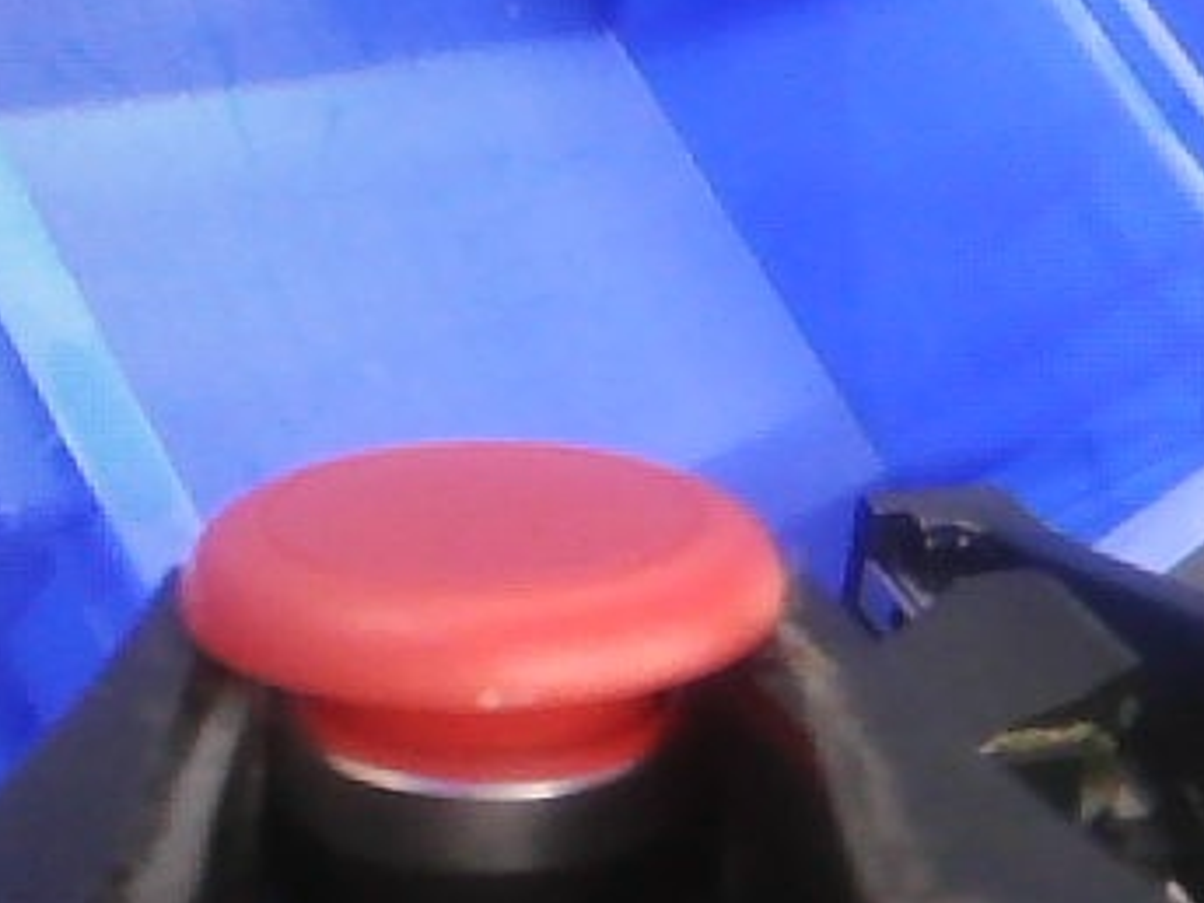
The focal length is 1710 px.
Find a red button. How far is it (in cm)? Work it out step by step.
Position in the image: (470, 607)
Endpoints: (183, 610), (778, 610)
Size in the image = 778 - 183 = 595 px
Physical size: about 3.1 cm
Distance = focal length * physical size / size in the image = 1710 * 3.1 / 595 = 8.9 cm
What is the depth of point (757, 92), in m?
0.67
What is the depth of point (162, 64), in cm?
55.1
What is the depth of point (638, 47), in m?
0.70
